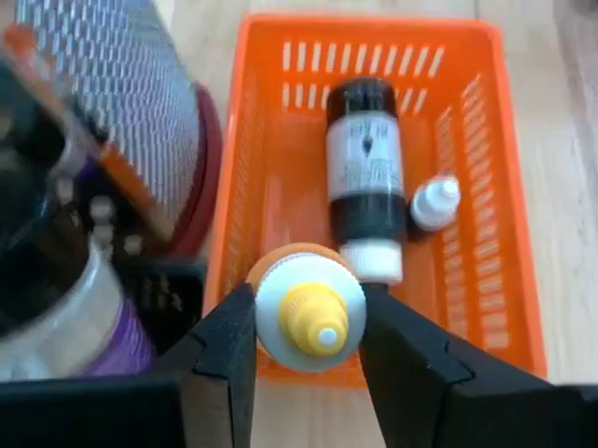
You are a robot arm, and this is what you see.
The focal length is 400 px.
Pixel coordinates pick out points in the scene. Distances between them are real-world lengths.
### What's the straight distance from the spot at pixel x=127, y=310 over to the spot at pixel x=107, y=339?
It comes to 1.4 centimeters.

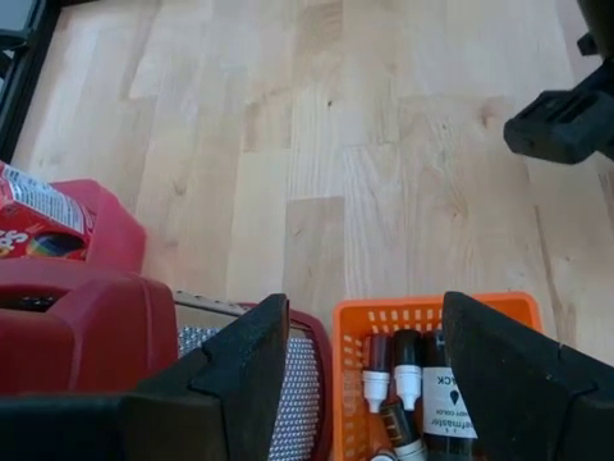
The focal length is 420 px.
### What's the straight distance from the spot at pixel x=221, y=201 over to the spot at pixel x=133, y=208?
It comes to 8.6 centimeters.

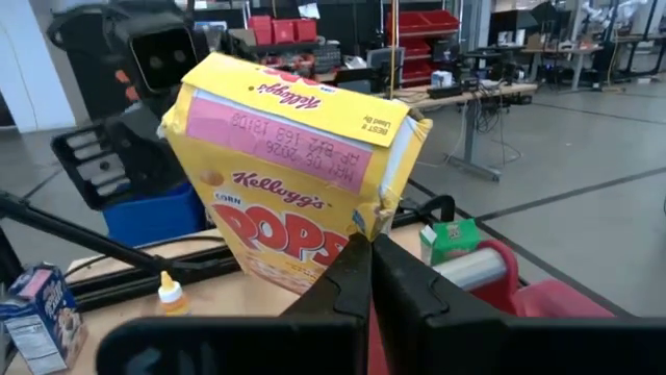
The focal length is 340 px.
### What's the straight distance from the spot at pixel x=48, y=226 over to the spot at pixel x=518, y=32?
It comes to 555.2 centimeters.

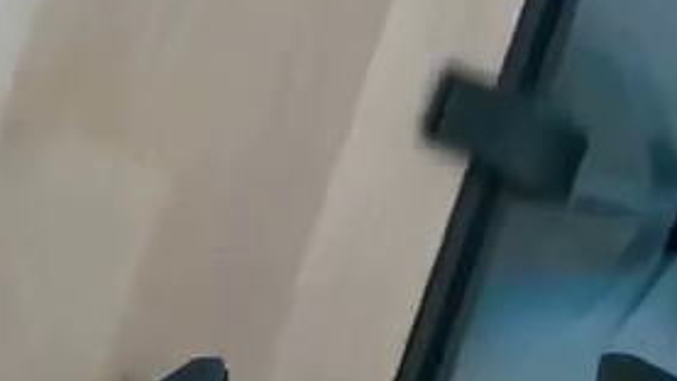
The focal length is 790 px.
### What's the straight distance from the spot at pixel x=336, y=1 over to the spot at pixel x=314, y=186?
It comes to 5.6 centimeters.

